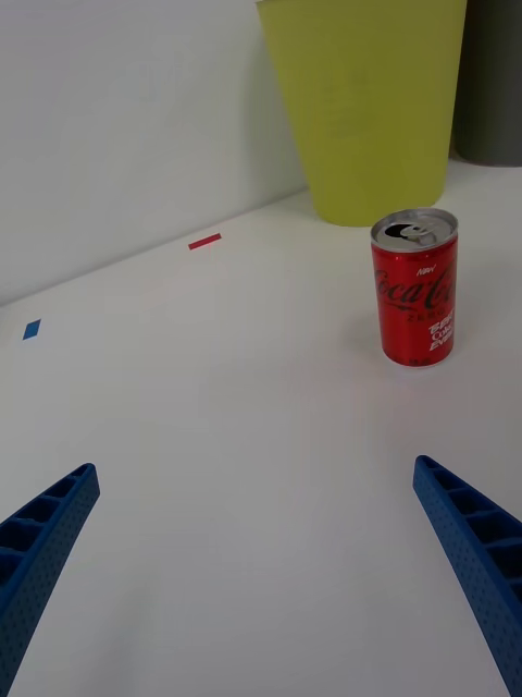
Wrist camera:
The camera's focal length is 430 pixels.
the can at column 415, row 290 depth	10.5 inches.
the can at column 415, row 290 longest visible dimension	4.3 inches.
the light green bin at column 364, row 110–the can at column 415, row 290 distance	9.1 inches.
the can at column 415, row 290 width estimate	1.9 inches.
